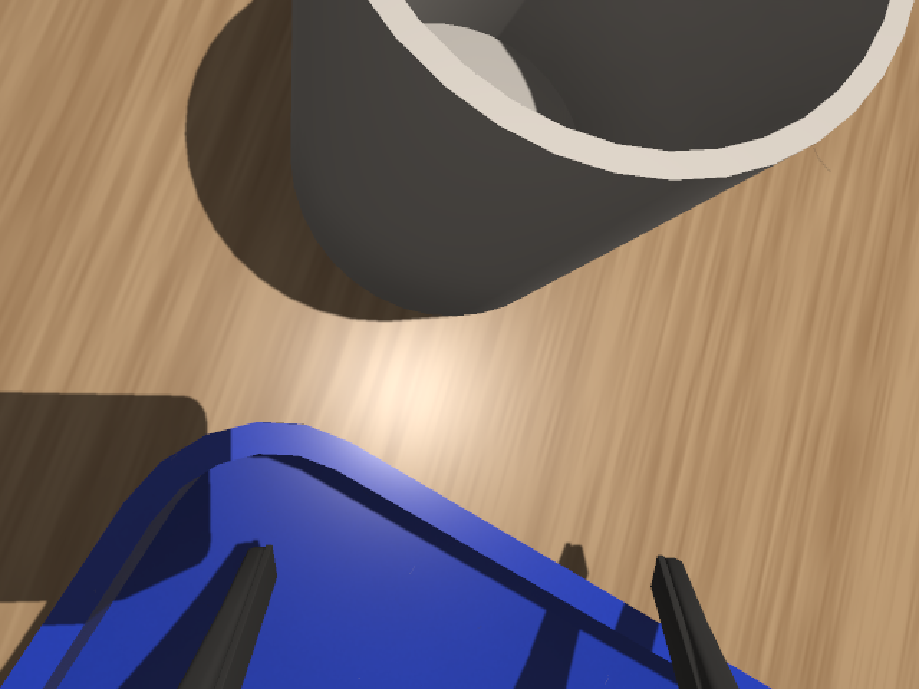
In the camera's picture, would you move the gripper up or down to point at the spot at pixel column 599, row 626? Format: JSON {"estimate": "down"}
Tell me the along-axis distance from the gripper's tips to the spot at pixel column 599, row 626. Report lengths in centimeters. Format: JSON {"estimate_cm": 1.3}
Determine the left-right offset of the spot at pixel column 46, row 7 from the fingertips. Report lengths in centimeters. Format: JSON Use signs: + is right. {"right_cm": -8.9}
